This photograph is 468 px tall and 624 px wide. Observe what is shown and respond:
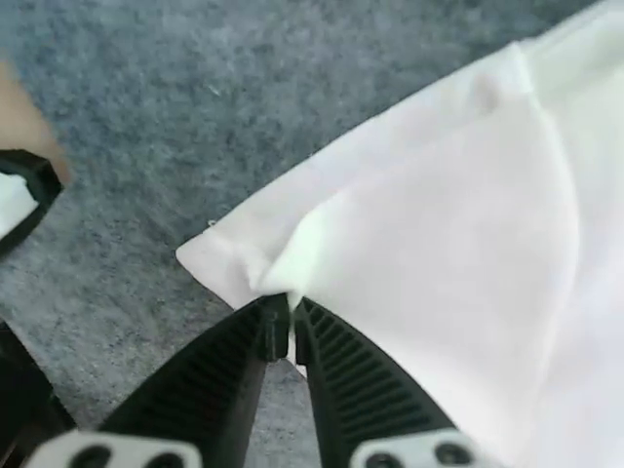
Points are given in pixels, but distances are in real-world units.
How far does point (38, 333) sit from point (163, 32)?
12.7 cm

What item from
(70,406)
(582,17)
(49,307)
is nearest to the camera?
(582,17)

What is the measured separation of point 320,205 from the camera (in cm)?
11.5

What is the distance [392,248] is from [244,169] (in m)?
0.04

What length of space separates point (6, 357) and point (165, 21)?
0.15m

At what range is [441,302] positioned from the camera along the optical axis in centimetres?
12.9

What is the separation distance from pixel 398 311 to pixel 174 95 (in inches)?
3.37

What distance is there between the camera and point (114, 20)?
0.312 feet

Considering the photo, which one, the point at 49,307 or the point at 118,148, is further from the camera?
the point at 49,307

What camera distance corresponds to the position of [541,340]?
0.13 m

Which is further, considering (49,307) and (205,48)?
(49,307)

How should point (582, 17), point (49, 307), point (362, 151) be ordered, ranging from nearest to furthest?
point (582, 17) < point (362, 151) < point (49, 307)

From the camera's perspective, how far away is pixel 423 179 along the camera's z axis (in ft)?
0.37

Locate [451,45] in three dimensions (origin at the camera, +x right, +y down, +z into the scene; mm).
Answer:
(27, -40, 92)

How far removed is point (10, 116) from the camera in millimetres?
114

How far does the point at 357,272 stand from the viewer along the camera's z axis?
0.412 ft

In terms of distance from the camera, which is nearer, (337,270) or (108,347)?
(337,270)

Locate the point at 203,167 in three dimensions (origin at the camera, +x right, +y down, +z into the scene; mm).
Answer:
(-31, -18, 116)

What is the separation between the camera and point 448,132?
105 millimetres

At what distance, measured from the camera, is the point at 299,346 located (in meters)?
0.12

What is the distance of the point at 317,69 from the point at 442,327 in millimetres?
84

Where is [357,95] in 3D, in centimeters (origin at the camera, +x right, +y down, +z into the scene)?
(0.8, -3.2, 10.0)
